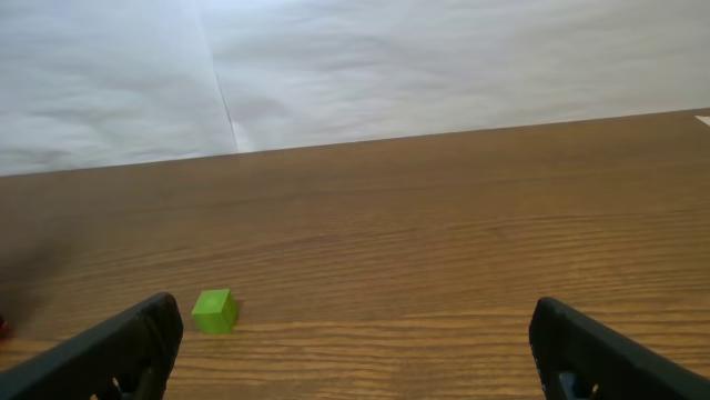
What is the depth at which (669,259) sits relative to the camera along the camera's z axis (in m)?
0.330

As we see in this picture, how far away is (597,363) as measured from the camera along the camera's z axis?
72 mm

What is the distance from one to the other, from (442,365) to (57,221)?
568 mm

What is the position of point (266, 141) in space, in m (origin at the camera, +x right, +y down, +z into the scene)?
(-0.155, -0.111, 0.651)

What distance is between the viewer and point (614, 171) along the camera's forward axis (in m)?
0.468

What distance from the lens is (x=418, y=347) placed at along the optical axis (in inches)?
11.21

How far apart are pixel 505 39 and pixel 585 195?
0.272m

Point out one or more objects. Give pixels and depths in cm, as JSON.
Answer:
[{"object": "white wall", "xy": [445, 67], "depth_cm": 57.6}, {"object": "green cube", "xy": [214, 309], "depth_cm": 31.5}]

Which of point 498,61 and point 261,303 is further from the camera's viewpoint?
point 498,61

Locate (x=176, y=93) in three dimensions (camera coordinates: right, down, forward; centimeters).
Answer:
(-29.6, -18.4, 60.7)

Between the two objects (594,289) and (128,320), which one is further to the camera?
(594,289)

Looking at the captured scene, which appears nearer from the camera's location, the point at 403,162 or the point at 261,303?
the point at 261,303

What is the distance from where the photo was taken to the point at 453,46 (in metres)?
0.558

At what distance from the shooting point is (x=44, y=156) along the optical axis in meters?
0.676

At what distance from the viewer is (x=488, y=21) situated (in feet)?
1.764

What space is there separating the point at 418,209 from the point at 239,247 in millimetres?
220

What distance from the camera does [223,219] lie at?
0.478 metres

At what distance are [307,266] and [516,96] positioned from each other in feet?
1.492
